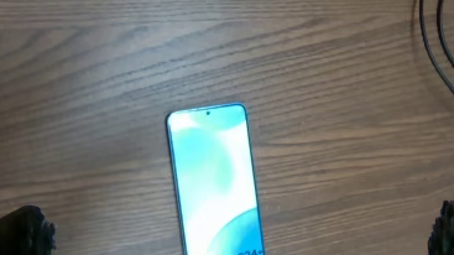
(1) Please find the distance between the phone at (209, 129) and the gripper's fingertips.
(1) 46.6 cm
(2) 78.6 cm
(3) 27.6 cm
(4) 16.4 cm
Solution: 3
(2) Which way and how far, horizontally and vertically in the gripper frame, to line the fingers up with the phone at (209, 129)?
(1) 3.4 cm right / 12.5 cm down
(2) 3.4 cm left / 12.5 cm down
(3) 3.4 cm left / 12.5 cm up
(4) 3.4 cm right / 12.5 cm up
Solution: 2
